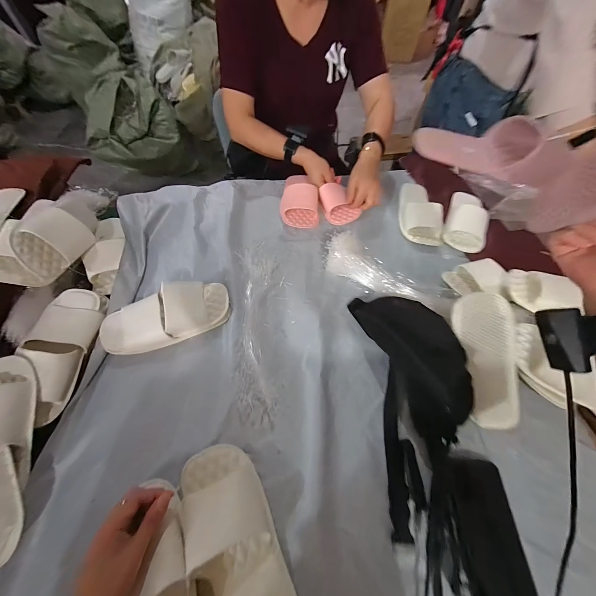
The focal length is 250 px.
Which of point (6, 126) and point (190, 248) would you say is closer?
point (190, 248)

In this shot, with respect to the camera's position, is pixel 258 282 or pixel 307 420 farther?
pixel 258 282

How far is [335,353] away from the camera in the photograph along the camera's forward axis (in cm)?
49.1

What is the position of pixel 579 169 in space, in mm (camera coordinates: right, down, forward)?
(332, -151, 300)

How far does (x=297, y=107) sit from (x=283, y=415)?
0.793m

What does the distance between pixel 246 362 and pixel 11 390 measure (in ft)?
1.083

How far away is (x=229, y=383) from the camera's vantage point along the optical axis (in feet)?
1.467

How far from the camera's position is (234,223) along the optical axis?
651 millimetres

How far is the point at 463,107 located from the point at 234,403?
104.2 cm

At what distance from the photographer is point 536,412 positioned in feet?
1.346

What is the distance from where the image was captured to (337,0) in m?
0.622

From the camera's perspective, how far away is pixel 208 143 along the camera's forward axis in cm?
166.9

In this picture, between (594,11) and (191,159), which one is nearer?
(594,11)

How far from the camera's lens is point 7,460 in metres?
0.342

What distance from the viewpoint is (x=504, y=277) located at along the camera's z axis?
519mm

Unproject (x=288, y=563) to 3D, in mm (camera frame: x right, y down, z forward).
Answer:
(-12, 347, 332)

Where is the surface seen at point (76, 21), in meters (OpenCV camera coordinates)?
(-1.231, -1.536, 1.410)

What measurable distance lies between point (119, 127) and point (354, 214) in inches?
59.29

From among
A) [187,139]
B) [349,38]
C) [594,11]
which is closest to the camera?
[594,11]

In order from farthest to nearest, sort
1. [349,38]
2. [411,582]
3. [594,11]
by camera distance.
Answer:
[349,38]
[594,11]
[411,582]

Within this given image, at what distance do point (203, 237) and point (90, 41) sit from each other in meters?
1.871

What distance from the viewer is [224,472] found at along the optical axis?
1.220 feet

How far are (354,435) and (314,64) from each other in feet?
2.934
